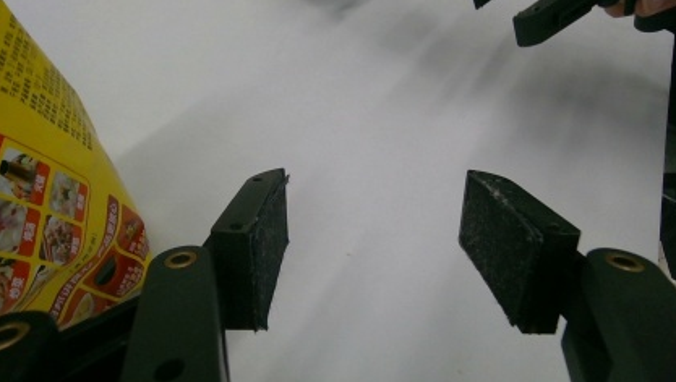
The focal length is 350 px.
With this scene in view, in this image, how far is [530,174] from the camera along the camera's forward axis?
0.811 feet

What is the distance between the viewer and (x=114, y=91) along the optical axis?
8.86 inches

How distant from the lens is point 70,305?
126 mm

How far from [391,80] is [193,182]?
165 mm

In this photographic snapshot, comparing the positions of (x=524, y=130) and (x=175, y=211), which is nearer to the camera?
(x=175, y=211)

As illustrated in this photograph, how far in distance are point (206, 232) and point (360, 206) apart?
0.088 metres

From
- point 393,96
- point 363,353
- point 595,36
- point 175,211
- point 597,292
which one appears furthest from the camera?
point 595,36

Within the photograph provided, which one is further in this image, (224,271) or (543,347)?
(543,347)

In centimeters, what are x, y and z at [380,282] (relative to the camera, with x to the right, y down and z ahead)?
(2.3, 4.9, 18.9)

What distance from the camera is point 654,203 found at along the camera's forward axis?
252 millimetres

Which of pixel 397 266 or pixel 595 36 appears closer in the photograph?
pixel 397 266

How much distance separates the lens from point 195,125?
22.2 centimetres

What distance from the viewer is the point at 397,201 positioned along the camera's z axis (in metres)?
0.217

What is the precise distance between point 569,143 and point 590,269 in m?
0.249

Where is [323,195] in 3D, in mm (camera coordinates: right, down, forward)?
(-9, 2, 211)

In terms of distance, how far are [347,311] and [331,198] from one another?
0.066 meters

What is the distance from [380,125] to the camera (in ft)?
0.811

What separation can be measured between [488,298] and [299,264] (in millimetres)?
107

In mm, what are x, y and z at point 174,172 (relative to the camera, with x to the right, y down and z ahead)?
(-94, -11, 202)

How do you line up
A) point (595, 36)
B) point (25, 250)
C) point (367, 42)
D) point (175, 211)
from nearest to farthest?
point (25, 250) → point (175, 211) → point (367, 42) → point (595, 36)

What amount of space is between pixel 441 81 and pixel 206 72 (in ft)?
0.589

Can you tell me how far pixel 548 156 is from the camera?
0.851 ft

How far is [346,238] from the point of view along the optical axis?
19.9 centimetres
